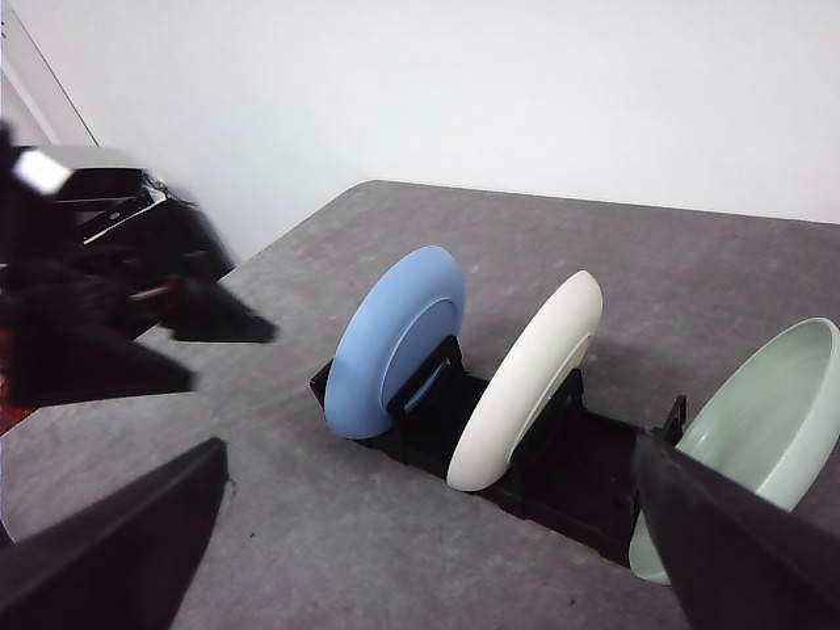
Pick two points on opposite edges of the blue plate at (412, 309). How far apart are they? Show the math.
True size: about 18.3 cm
Opposite edges: (331, 426), (452, 259)
Size in the image = sqrt((452 - 331)^2 + (426 - 259)^2) = 206 px
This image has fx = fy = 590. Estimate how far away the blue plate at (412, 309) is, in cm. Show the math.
Depth = focal length * true size / size in the image = 590 * 18.3 / 206 = 52.4 cm
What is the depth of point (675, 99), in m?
0.700
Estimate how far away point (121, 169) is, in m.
0.328
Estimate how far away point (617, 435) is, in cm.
52.0
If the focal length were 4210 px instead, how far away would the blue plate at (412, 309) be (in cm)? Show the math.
Depth = focal length * true size / size in the image = 4210 * 18.3 / 206 = 374.0 cm
